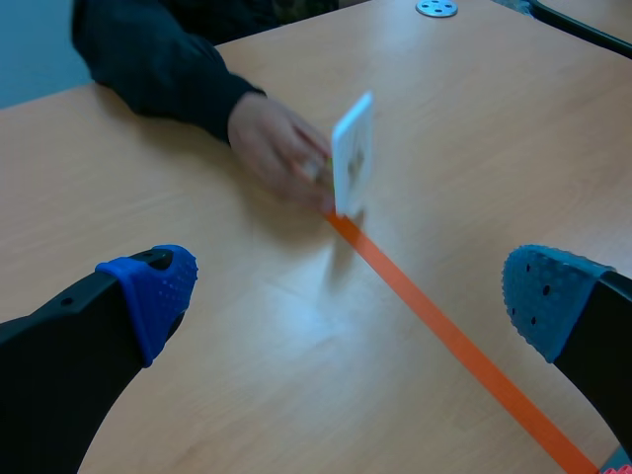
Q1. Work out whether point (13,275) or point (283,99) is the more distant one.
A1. Point (283,99).

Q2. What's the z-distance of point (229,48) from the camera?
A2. 0.586 m.

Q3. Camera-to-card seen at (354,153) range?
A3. 0.330 m.

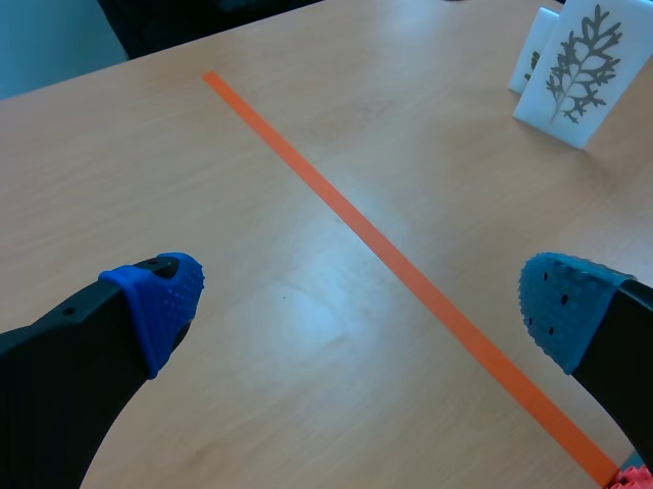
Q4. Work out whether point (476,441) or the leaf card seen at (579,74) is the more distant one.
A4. The leaf card seen at (579,74).

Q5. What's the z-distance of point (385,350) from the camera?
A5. 0.310 m.

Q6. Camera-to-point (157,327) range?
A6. 0.093 m.

